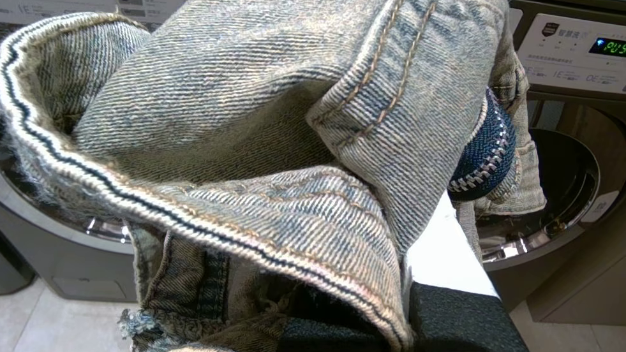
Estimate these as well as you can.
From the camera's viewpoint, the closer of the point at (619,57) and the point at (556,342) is the point at (619,57).
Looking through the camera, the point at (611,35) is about 526 mm away.
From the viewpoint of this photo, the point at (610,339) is 1313 mm away.
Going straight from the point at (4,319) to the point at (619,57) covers 1484 mm.
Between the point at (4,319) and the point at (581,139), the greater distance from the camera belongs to the point at (4,319).
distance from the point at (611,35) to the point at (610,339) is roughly 1219 mm
